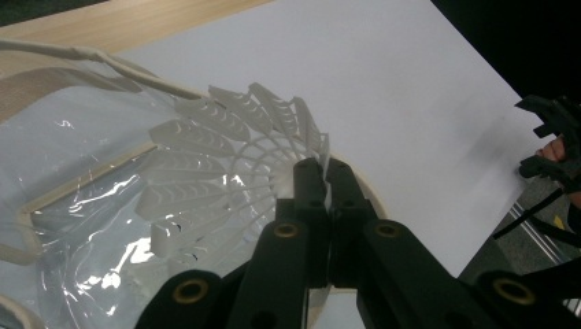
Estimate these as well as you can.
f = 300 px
How far from the camera would you say pixel (204, 33) is?
Answer: I'd say 16.5 in.
Camera distance of pixel (154, 82)?
Answer: The depth is 6.7 in.
How far away from the viewer does pixel (133, 211) sit?
Answer: 12.4 in or so.
For my depth test, please say which of pixel (495, 221) and pixel (8, 163) is the farther object.
Answer: Pixel (495, 221) sits farther back.
Along the viewing direction, how far away is pixel (514, 176)?
Answer: Pixel (514, 176) sits about 19.9 in away.
Pixel (25, 200) — depth?
Answer: 11.3 in from the camera.
